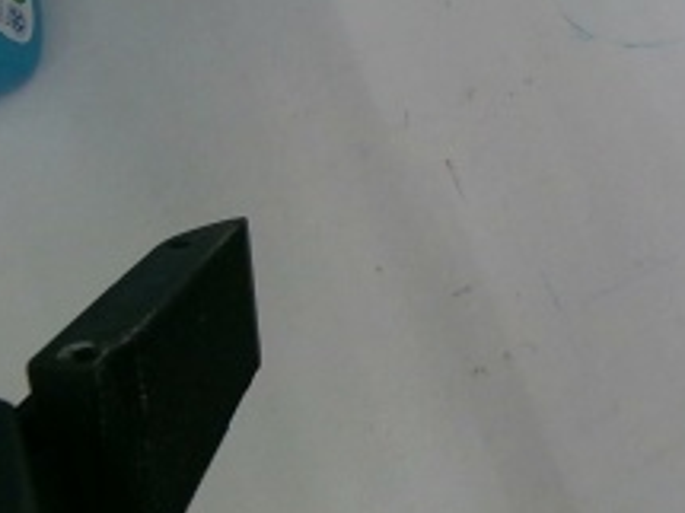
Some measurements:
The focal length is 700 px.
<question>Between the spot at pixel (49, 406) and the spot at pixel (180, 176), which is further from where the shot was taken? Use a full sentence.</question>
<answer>Between the spot at pixel (180, 176) and the spot at pixel (49, 406), the object deeper in the scene is the spot at pixel (180, 176).</answer>
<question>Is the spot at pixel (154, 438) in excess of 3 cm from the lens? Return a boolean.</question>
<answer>true</answer>
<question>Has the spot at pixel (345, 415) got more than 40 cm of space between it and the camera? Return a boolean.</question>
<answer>false</answer>
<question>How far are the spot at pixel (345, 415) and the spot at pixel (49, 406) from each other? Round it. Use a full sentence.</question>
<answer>The segment joining the spot at pixel (345, 415) and the spot at pixel (49, 406) has a length of 17 cm.</answer>
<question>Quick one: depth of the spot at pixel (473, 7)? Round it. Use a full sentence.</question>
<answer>The estimated depth of the spot at pixel (473, 7) from the camera is 25 cm.</answer>
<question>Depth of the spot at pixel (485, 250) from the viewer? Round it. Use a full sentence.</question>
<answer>The spot at pixel (485, 250) appears at a camera distance of 24 cm.</answer>
